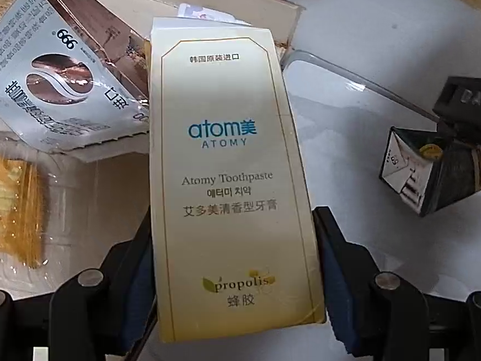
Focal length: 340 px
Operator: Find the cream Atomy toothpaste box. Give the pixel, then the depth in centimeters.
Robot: (231, 142), 11.1 cm
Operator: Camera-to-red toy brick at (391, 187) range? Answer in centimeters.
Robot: not found
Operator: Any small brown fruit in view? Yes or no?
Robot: no
